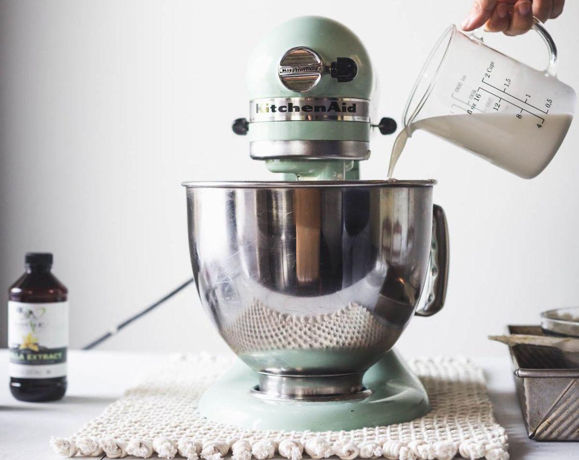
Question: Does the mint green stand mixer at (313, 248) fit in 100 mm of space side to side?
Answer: No

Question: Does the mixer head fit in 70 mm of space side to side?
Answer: No

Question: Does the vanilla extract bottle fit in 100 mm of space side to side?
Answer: Yes

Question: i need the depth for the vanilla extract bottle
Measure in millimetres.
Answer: 1105 mm

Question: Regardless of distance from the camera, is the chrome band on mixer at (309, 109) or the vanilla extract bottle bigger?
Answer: The vanilla extract bottle

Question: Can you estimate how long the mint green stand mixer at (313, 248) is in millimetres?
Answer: 352 mm

